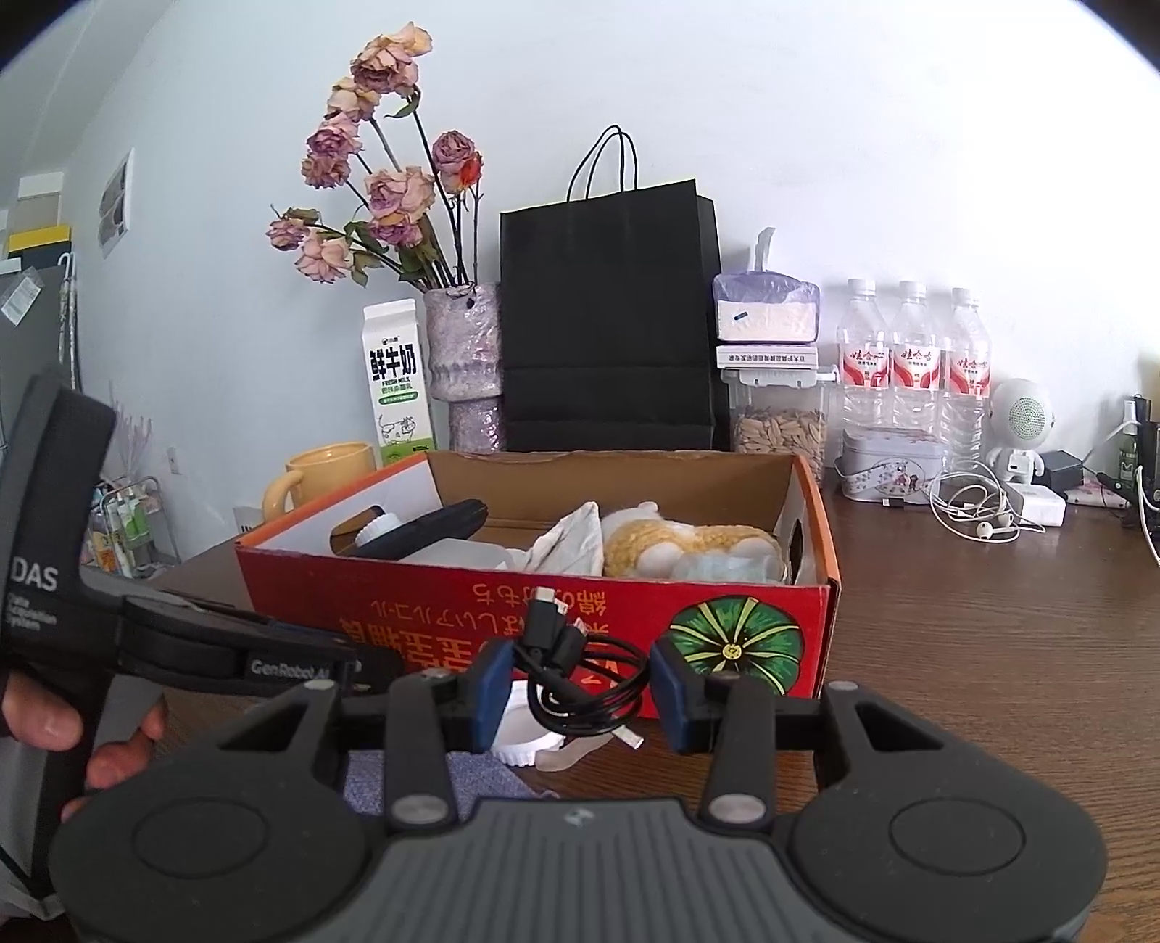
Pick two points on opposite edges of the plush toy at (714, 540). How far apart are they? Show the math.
Real size ≈ 9.5 cm
Opposite edges: (603, 540), (776, 540)
Size in pixels = 776 − 603 = 173 px
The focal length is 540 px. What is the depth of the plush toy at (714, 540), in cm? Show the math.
Distance = focal length × real size ÷ size in pixels = 540 × 9.5 ÷ 173 = 29.7 cm
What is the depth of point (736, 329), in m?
0.484
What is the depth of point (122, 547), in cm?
129.8
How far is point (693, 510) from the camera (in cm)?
42.2
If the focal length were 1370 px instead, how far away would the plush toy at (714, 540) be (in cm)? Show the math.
Distance = focal length × real size ÷ size in pixels = 1370 × 9.5 ÷ 173 = 75.2 cm
